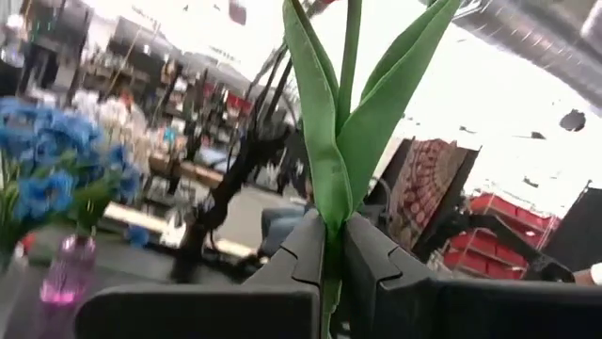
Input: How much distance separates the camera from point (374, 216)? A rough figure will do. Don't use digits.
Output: Forty-nine centimetres
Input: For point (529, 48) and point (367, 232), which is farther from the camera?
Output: Point (529, 48)
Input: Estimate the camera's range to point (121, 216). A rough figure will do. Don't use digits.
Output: Eighty-six centimetres
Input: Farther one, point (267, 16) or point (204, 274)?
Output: Point (267, 16)
